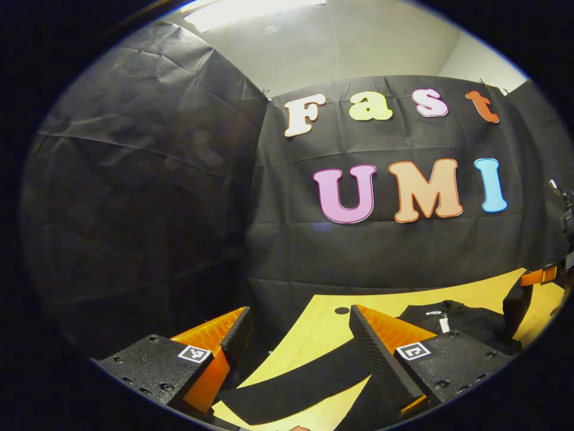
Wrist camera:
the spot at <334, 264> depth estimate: 847 mm.
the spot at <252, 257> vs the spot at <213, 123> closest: The spot at <213, 123>.
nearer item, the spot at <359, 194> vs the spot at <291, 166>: The spot at <359, 194>.
